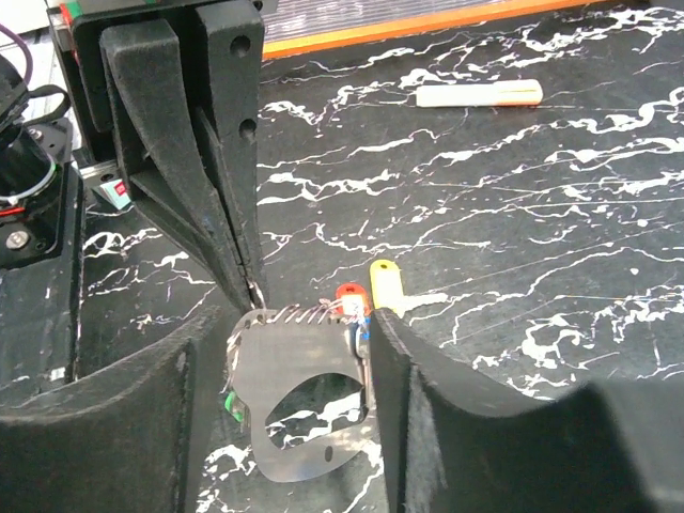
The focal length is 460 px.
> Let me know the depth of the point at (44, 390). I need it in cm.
32.3cm
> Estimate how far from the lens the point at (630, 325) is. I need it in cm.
32.1cm
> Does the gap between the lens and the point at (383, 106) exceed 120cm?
no
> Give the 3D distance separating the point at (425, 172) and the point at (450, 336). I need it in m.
0.159m
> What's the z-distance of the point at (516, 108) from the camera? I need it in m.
0.458m
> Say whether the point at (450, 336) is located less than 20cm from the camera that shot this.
no
